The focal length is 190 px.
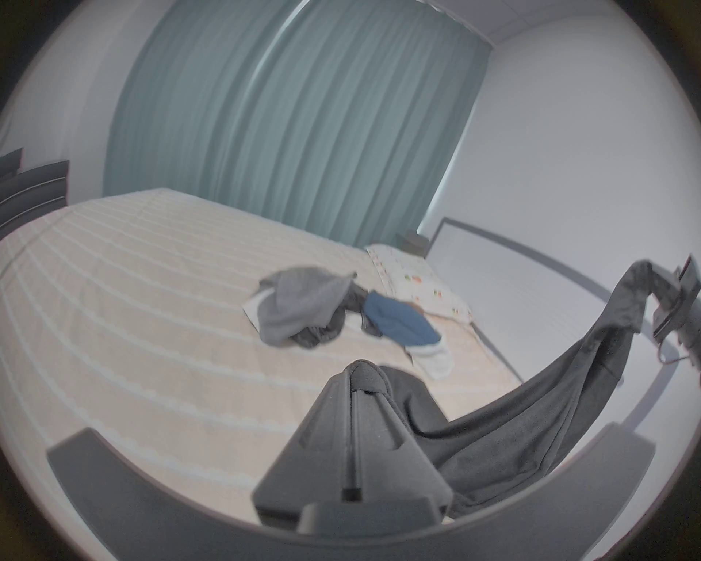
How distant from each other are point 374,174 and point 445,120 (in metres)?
0.800

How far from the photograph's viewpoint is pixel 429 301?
29.11 inches

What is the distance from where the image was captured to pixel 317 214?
1401 mm

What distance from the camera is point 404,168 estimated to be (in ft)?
4.429

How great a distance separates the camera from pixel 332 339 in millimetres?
411

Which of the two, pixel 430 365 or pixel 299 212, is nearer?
pixel 430 365

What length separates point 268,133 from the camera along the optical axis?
1.080 meters

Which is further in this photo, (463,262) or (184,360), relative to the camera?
(463,262)

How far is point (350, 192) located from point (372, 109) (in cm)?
66.3

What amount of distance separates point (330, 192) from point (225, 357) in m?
1.330

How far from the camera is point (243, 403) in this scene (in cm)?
21.8

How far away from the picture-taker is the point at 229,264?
0.496 meters

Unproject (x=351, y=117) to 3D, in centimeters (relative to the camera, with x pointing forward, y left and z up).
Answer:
(110.2, -1.6, 117.0)

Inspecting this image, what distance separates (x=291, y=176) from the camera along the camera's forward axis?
48.97 inches

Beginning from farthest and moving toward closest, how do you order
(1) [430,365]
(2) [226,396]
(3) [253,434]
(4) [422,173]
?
1. (4) [422,173]
2. (1) [430,365]
3. (2) [226,396]
4. (3) [253,434]

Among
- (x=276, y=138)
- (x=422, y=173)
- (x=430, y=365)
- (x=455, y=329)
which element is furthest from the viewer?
(x=422, y=173)

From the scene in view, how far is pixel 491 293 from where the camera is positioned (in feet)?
2.416

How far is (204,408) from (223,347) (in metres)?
0.114

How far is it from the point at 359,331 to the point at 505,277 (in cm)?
71.2

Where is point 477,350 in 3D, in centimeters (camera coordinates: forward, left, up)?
(62.1, -49.8, -27.3)

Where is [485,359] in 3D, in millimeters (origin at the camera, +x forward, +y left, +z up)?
(585, -513, -298)

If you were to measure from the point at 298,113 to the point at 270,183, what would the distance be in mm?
554

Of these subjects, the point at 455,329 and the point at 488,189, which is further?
the point at 488,189
